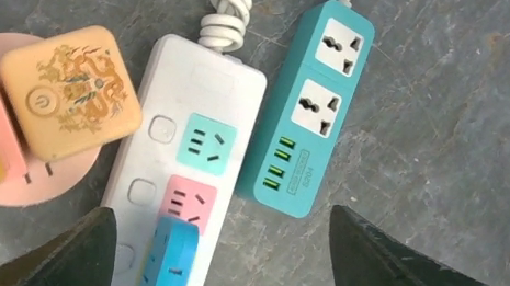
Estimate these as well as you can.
How far are the tips of the gripper jaws from the light blue plug near x=302, y=117?
20.2 cm, roughly.
Do I correct left or right to get aligned with the white power strip near x=179, y=160?
My answer: left.
Compute the distance along the gripper's forward axis from the finger tips to the white power strip near x=179, y=160.
11.2 cm.
